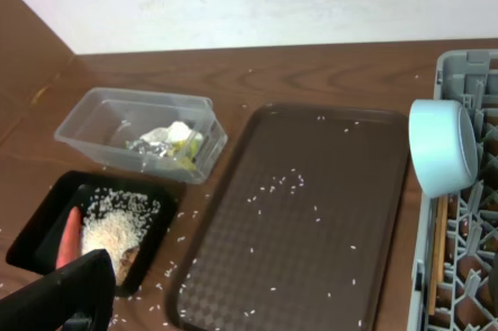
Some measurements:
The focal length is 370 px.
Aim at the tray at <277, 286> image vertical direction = down
